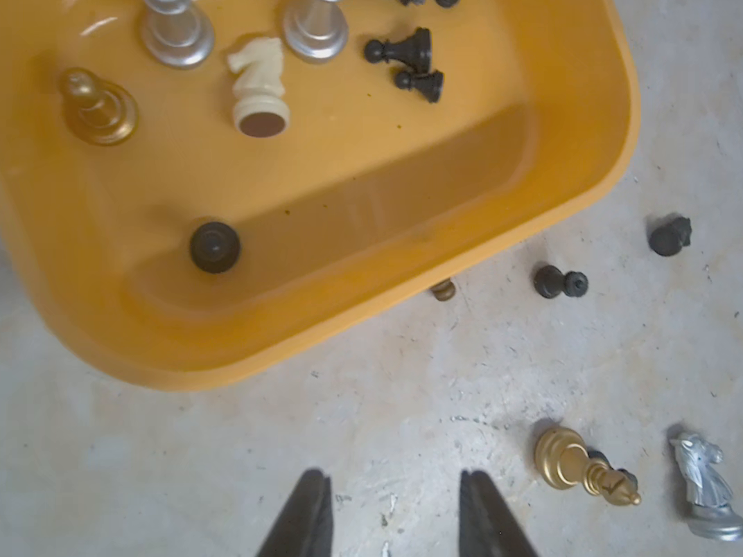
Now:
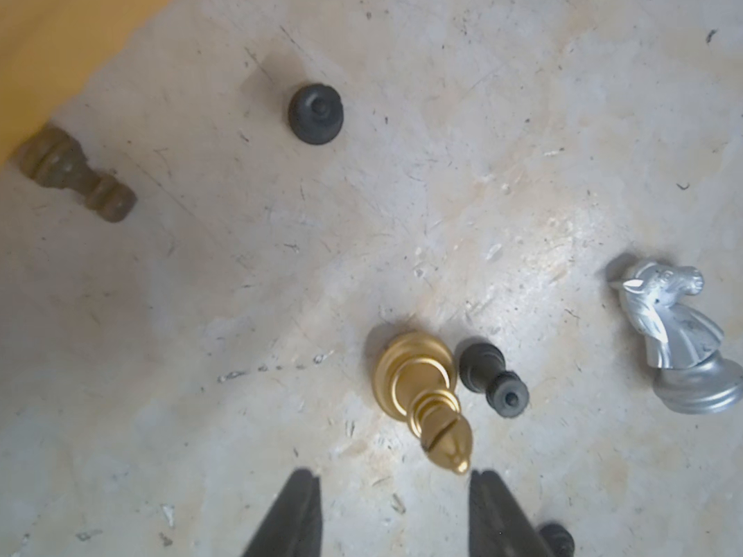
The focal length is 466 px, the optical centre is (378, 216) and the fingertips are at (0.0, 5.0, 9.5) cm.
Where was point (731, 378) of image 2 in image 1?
[737, 521]
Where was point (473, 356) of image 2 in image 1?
[594, 457]
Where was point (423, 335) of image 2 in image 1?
[572, 432]
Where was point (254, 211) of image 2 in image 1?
[501, 322]
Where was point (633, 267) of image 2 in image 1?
[684, 434]
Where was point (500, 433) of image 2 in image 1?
[592, 520]
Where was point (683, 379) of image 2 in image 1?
[708, 513]
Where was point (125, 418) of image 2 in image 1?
[394, 423]
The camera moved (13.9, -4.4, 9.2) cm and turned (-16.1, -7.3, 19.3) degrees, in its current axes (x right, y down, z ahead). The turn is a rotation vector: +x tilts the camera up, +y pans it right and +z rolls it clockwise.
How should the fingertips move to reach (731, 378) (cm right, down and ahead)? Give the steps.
In image 1: (737, 521)
Lens distortion: small, but non-square pixels can throw off triangulation
Depth ≈ 15.8 cm
Right of the camera ≈ 12.0 cm
Down from the camera ≈ 5.1 cm
From the fingertips = (right, down, depth) - fingertips = (12.0, 5.1, 15.8) - (0.0, 5.0, 9.5) = (12.0, 0.1, 6.3) cm
Between the fingers? no
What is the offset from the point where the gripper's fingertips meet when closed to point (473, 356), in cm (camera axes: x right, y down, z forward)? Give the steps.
In image 1: (594, 457)
Lens distortion: small
Without the rotation = (594, 457) rotated by (16.1, 7.3, -19.3) degrees = (697, 231)
Disparity in x = 697 - 473 = 224 px
Pixels from centre = 697 - 378 = 319 px
Depth = (focal length * move right - pixels from centre * move ahead) / disparity = (466 * 13.9 - 319 * 9.2) / 224 = (6477.4 - 2934.8) / 224 = 3542.6 / 224 = 15.8 cm
Right of the camera ≈ 3.2 cm
Down from the camera ≈ 4.4 cm
From the fingertips = (right, down, depth) - fingertips = (3.2, 4.4, 15.8) - (0.0, 5.0, 9.5) = (3.2, -0.6, 6.3) cm
Between the fingers? no
